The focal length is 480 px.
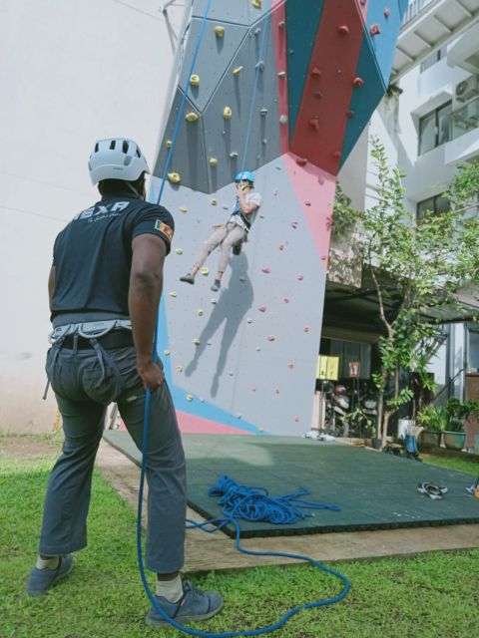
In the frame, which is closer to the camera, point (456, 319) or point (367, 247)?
point (367, 247)

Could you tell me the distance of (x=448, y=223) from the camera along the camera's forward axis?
6797 mm

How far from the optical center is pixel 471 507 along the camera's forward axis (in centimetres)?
294

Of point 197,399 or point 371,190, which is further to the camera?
point 371,190

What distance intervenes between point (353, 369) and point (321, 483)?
173 inches

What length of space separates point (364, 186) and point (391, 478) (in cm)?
589

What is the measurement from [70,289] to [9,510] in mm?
1333

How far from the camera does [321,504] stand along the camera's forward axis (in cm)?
257

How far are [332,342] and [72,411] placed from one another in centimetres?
868

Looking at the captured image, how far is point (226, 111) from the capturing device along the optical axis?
17.5 feet

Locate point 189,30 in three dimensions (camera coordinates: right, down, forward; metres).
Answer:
(-0.54, -3.12, 5.18)

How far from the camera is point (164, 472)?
4.92 feet

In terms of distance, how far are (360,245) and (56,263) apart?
20.1 feet

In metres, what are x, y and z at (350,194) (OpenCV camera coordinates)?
(1.87, -2.09, 8.07)

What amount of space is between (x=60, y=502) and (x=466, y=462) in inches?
245

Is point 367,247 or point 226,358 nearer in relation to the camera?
point 226,358

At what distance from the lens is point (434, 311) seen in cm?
872

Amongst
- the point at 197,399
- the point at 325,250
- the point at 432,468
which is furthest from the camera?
the point at 325,250

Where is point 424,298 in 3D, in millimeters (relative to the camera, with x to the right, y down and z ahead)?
(2683, -296, 6957)

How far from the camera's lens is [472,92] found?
11.8m

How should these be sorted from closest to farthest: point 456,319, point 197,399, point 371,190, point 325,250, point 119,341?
point 119,341, point 197,399, point 325,250, point 456,319, point 371,190

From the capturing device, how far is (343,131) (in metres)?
6.20

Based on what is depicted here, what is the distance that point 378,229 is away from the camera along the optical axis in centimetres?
682
